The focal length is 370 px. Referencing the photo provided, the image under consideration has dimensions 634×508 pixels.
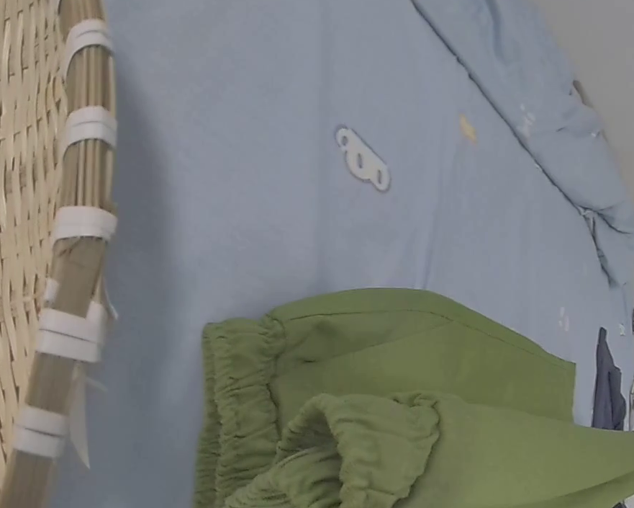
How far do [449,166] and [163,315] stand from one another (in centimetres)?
25.7

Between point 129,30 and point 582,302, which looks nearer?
point 129,30

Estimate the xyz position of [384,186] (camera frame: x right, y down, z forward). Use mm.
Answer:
(44, -45, 245)

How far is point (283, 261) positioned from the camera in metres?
0.18

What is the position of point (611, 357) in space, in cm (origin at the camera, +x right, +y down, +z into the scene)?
(53.2, 16.7, 53.7)

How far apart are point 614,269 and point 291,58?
2.721 feet

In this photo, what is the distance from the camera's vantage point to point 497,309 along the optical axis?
299mm

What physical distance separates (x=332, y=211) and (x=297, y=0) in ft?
0.54

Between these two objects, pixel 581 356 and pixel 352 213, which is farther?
pixel 581 356

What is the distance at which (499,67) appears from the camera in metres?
0.44

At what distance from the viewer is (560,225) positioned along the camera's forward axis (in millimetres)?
473

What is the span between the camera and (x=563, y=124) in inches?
19.28

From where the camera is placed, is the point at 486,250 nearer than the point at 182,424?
No

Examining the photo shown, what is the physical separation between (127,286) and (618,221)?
0.90 meters

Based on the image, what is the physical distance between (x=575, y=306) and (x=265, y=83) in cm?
48.3

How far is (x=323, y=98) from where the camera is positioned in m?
0.23

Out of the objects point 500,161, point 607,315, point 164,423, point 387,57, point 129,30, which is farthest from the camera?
point 607,315

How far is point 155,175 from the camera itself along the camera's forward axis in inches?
6.13

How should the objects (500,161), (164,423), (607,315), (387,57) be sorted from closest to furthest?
(164,423) → (387,57) → (500,161) → (607,315)

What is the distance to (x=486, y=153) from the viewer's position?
36.4cm

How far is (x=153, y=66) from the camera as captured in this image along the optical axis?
0.552 feet

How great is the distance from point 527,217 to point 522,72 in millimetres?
223

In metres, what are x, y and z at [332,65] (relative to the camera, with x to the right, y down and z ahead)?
(0.009, -0.129, 0.248)
